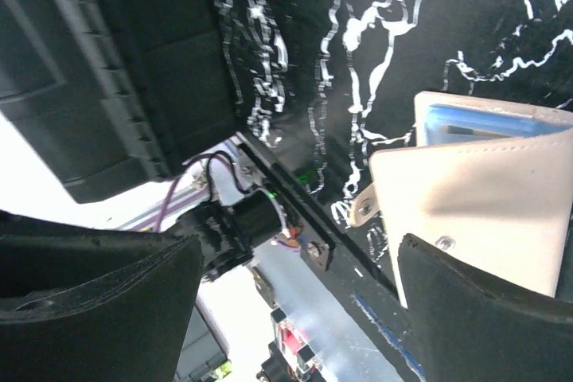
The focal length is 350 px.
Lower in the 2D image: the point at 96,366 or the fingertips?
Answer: The point at 96,366.
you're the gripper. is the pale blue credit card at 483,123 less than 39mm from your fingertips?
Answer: No.
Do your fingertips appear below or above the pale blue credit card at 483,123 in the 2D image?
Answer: Below.
